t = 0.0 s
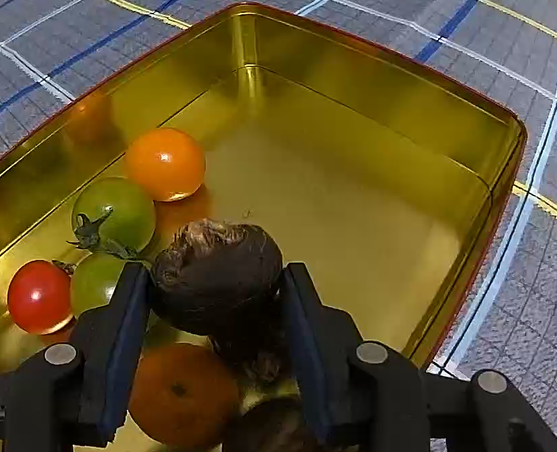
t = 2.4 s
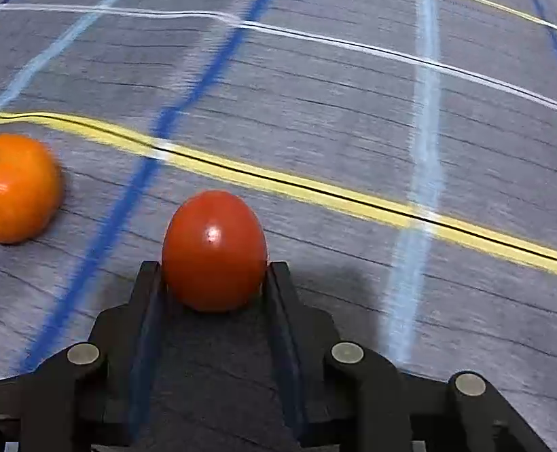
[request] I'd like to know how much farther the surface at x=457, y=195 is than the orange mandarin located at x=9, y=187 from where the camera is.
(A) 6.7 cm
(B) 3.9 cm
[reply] B
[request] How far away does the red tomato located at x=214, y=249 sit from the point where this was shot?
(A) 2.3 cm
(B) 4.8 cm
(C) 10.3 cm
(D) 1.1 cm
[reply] C
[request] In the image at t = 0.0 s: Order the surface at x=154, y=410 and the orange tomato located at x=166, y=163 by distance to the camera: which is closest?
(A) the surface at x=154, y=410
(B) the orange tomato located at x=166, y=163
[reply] A
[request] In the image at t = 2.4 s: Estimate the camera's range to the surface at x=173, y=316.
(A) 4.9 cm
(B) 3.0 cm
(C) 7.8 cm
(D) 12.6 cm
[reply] D
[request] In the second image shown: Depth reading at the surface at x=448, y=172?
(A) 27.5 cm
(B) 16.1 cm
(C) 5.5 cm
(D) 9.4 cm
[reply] B
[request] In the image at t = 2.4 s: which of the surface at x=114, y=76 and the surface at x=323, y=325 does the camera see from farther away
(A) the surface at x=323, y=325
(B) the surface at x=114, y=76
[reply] B
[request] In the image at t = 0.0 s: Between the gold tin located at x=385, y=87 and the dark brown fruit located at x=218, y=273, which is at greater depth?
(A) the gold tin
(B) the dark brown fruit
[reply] A
